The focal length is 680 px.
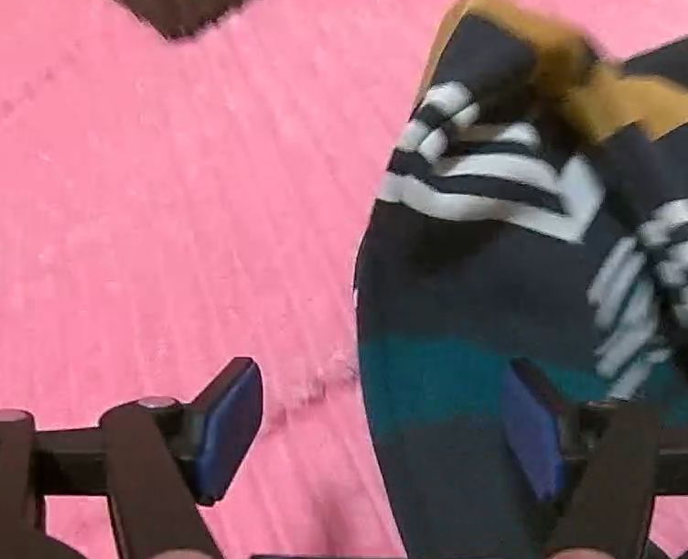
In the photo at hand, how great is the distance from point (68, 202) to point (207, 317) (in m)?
0.13

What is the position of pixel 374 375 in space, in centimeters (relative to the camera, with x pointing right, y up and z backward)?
(0.9, -2.8, -19.8)

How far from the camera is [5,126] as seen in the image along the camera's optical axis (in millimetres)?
417

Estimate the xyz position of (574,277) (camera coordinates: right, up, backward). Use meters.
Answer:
(0.073, 0.000, -0.212)

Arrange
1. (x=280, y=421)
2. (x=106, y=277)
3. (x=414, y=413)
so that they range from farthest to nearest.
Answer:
(x=106, y=277)
(x=280, y=421)
(x=414, y=413)

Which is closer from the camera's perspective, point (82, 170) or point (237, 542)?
point (237, 542)

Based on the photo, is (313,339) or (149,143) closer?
(313,339)

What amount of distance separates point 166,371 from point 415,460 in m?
0.13

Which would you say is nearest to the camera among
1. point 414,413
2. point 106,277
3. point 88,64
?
point 414,413

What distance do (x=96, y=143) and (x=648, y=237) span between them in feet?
1.01

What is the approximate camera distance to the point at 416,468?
0.19m

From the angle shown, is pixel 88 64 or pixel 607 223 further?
pixel 88 64

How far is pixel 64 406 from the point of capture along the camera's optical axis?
277 millimetres

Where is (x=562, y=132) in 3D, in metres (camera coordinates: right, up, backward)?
(0.079, 0.053, -0.237)

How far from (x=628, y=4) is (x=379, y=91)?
0.16 metres

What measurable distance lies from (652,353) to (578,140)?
0.08 metres

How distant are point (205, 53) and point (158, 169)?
10.1 centimetres

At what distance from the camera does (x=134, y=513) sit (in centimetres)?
7.6

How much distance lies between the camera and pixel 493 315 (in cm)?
20.6

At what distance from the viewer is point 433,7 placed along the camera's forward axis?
0.39 m

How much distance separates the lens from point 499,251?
0.22 metres

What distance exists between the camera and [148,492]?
8.1 centimetres

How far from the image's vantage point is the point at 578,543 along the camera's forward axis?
6.9cm
